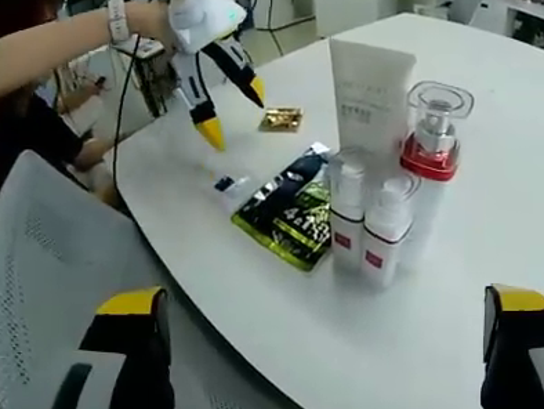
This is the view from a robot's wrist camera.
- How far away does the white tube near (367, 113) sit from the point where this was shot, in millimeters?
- 172 millimeters
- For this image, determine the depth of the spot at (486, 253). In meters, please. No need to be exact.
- 0.23 meters
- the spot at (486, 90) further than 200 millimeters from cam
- yes
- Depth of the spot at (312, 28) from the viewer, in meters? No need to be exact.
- 3.02 meters
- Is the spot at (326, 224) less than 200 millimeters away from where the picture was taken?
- no
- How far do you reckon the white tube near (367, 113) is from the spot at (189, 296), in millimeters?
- 228 millimeters
